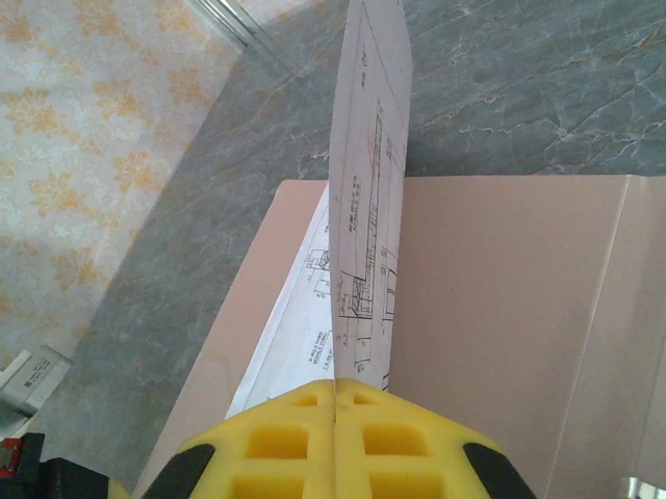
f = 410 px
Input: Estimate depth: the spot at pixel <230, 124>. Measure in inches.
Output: 18.6 inches.
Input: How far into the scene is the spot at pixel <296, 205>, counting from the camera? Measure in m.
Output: 0.302 meters from the camera.
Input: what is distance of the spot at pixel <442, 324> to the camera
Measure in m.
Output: About 0.182 meters.
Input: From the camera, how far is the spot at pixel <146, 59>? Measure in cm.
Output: The camera is 52.9 centimeters from the spot at pixel <146, 59>.
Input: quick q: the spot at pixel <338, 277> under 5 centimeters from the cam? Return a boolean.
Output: False
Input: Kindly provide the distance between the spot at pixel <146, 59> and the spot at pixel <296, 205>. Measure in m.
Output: roughly 0.383 meters
